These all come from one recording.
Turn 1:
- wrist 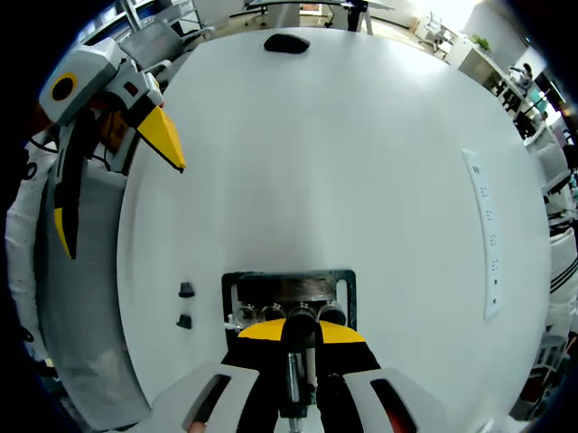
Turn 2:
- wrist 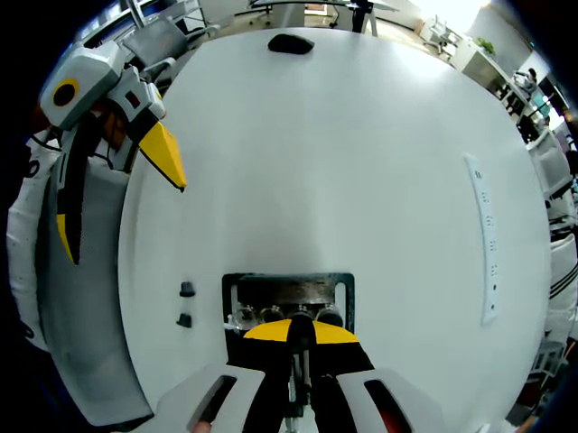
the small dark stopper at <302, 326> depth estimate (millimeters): 114
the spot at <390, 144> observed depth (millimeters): 224
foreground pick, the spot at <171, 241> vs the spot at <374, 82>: spot at <171, 241>
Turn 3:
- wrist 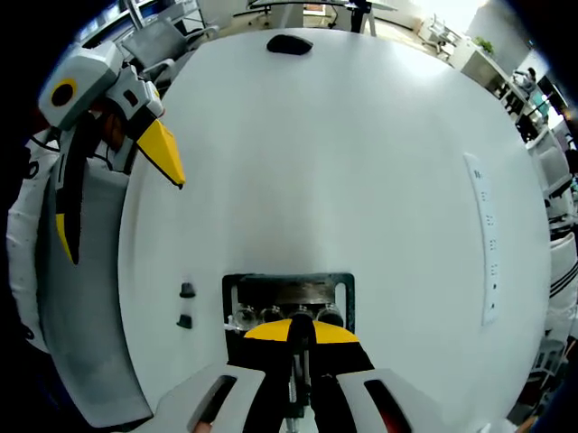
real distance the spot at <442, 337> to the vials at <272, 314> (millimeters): 239
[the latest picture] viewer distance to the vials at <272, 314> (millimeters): 140
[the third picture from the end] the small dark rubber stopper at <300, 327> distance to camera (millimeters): 111
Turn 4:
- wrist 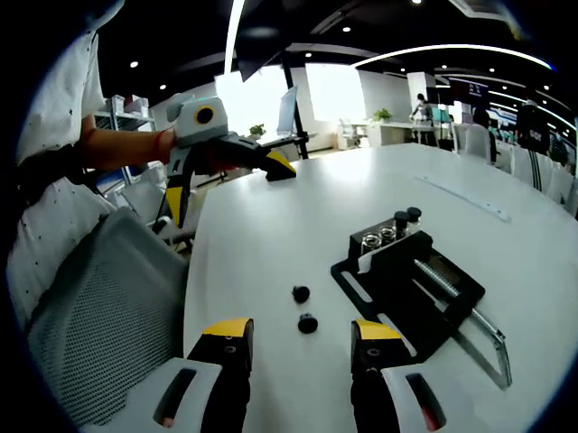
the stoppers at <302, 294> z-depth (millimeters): 194
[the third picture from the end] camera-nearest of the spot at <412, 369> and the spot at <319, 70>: spot at <412, 369>
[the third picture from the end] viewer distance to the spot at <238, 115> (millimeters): 232
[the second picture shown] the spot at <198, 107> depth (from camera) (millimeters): 238
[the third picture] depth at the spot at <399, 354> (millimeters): 176
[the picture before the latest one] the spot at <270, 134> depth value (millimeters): 225
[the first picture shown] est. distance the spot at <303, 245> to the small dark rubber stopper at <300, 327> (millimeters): 98
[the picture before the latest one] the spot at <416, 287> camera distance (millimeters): 191
